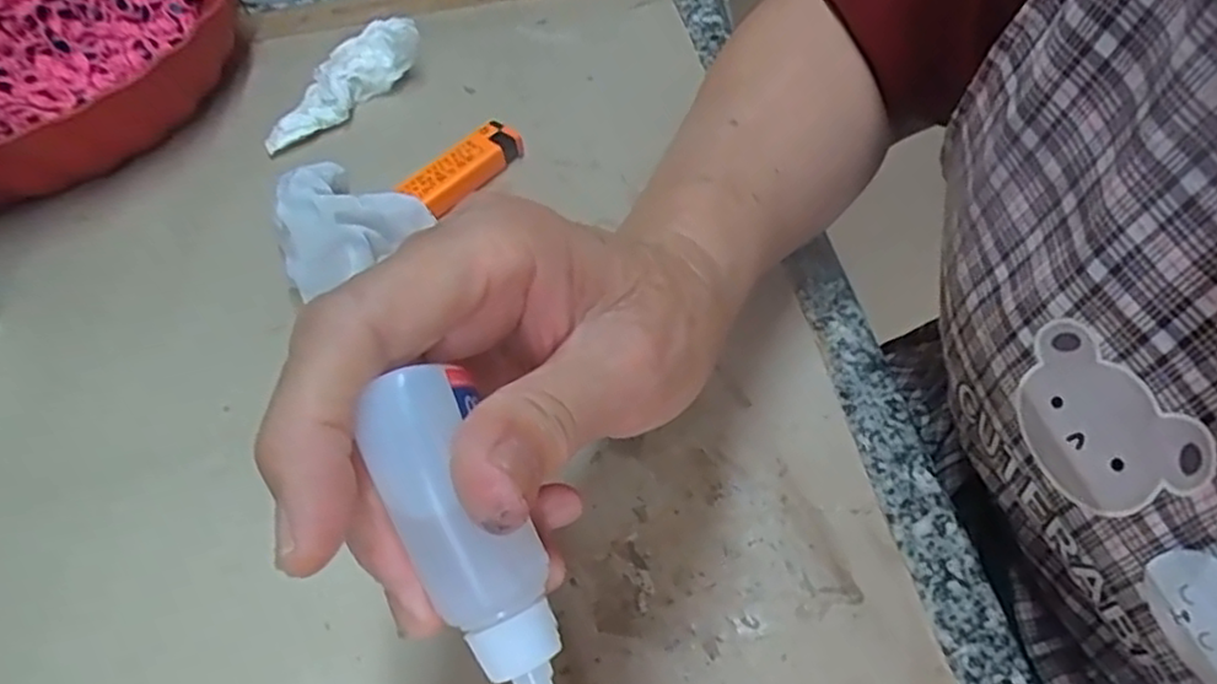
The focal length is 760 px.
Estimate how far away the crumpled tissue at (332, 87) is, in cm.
39.2
